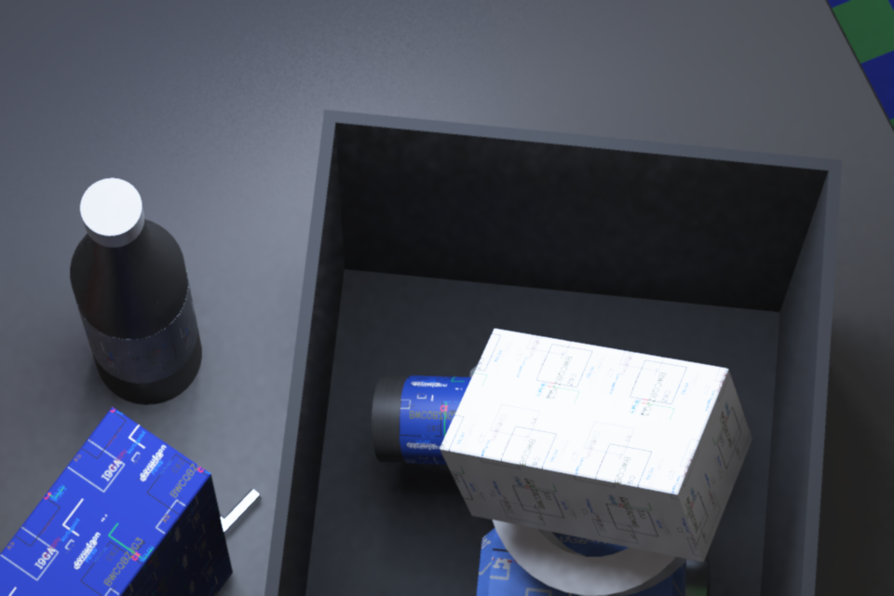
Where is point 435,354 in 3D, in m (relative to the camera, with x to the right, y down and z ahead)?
(-0.007, 0.032, 1.737)

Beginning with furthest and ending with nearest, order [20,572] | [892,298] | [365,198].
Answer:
[892,298] → [365,198] → [20,572]

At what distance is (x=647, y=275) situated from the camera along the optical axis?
67.41 inches

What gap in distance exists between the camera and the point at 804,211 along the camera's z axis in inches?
62.95

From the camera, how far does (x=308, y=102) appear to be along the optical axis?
1790 millimetres

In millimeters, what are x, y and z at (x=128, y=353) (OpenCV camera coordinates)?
(-169, 29, 1642)

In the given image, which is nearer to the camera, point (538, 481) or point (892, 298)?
point (538, 481)

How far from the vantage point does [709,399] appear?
148.5cm

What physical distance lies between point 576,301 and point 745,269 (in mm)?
109

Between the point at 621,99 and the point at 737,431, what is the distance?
33.2 centimetres

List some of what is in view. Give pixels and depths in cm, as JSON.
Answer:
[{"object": "box", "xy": [598, 443], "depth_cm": 148.7}]

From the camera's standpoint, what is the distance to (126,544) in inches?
59.04

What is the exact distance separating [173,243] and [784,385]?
33.9cm

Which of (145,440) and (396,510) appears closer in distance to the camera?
(145,440)

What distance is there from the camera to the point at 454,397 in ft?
5.350

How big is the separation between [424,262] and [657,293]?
0.133 metres

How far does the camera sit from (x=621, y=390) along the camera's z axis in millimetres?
1502

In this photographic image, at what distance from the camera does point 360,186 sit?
1629 millimetres
